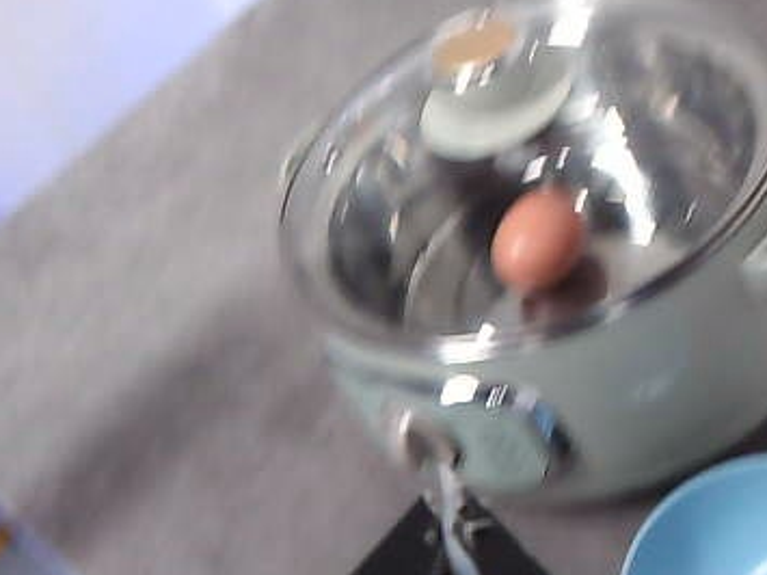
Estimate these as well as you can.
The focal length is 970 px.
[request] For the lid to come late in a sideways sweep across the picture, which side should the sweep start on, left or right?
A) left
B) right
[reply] A) left
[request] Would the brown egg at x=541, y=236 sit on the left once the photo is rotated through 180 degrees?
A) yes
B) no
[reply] A) yes
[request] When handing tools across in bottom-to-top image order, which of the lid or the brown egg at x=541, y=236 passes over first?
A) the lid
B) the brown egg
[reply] B) the brown egg
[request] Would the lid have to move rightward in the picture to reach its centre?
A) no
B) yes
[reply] A) no
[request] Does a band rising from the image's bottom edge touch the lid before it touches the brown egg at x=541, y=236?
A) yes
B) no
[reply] B) no
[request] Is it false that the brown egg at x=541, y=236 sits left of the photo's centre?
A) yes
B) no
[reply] A) yes
